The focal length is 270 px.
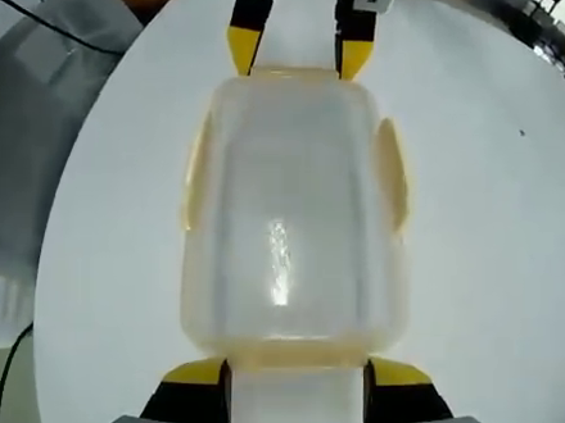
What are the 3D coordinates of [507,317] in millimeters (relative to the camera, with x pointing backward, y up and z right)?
(-172, -91, 209)

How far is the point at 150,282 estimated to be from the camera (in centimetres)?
18.5

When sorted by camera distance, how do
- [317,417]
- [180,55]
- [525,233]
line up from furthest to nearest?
[180,55], [525,233], [317,417]

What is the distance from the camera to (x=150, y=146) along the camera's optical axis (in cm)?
23.6

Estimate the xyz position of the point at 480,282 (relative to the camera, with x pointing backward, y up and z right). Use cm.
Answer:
(-18.6, -5.8, 17.4)

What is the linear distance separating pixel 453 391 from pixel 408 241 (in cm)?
13.4

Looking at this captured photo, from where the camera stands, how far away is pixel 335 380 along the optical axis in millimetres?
159

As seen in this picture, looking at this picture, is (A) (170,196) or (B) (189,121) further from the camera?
(B) (189,121)

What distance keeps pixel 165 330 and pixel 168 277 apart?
4.0 cm

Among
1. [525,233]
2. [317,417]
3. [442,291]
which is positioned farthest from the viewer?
[525,233]

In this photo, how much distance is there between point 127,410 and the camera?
0.142 meters

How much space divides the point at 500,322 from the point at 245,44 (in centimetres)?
30.2

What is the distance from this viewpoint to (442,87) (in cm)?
28.7

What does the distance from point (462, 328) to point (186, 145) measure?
0.289m

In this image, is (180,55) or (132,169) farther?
(180,55)

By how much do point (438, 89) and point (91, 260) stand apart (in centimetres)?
42.6

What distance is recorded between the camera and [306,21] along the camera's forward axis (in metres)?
0.338

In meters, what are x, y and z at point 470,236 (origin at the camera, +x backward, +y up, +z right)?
(-0.203, -0.018, 0.170)

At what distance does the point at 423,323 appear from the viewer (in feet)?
0.571

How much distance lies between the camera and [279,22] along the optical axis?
33.3 cm

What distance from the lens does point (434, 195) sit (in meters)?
0.219

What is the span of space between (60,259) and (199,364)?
0.658ft

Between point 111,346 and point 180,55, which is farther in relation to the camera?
point 180,55
